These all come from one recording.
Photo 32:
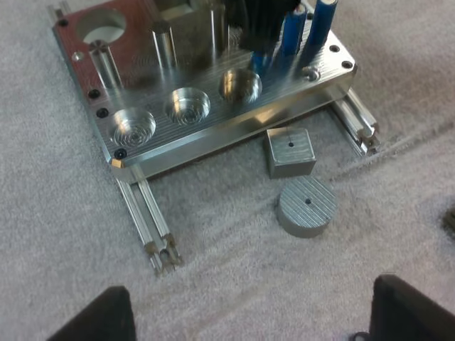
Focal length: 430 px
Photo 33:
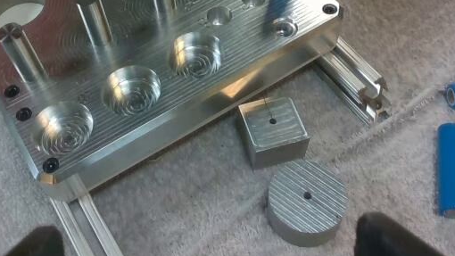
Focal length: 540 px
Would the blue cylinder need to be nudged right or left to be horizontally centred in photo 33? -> left
